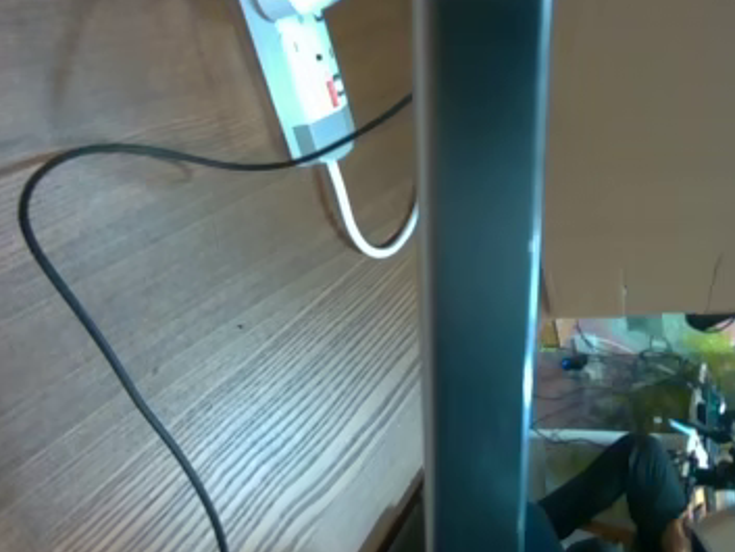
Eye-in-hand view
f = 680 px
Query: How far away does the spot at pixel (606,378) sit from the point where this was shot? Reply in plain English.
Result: The depth is 242.3 centimetres.
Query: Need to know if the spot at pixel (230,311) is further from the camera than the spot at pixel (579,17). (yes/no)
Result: No.
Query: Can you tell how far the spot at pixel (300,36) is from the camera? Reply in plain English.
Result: The spot at pixel (300,36) sits about 47.7 centimetres away.
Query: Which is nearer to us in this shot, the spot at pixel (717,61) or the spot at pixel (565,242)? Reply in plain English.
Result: the spot at pixel (717,61)
